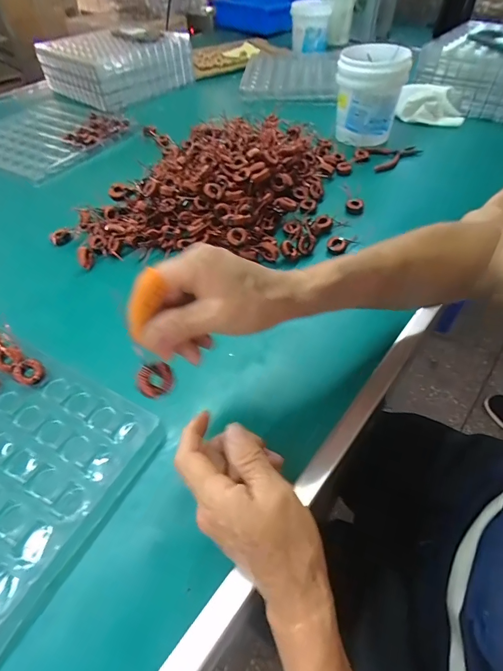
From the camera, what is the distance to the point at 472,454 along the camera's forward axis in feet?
1.513

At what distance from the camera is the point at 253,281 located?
252 millimetres

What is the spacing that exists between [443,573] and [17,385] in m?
0.494

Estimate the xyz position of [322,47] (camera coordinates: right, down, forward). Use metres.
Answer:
(0.200, -0.809, 1.004)

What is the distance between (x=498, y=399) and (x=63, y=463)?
1.234 metres

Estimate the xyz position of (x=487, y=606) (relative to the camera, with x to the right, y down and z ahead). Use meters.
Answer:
(0.193, 0.222, 0.293)

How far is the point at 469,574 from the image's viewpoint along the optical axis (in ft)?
1.111

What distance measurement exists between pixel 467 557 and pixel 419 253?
0.990 ft

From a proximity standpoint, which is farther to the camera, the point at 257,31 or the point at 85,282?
the point at 257,31

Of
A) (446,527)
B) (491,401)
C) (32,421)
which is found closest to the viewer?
(32,421)

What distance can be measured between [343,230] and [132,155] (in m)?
0.425

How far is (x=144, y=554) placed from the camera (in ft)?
0.907

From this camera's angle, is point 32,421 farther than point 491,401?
No

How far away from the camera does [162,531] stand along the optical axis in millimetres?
285

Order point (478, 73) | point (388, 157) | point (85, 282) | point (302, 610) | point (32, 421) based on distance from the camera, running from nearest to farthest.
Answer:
point (302, 610) < point (32, 421) < point (85, 282) < point (388, 157) < point (478, 73)

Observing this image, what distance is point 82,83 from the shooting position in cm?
82.3

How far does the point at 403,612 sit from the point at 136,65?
1.111 metres

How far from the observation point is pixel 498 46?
729mm

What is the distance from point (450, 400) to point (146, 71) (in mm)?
1255

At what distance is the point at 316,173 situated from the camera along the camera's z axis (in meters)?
0.608

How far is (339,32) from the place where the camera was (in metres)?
1.120

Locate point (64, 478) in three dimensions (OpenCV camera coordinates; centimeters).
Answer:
(-16.1, 12.3, 30.8)
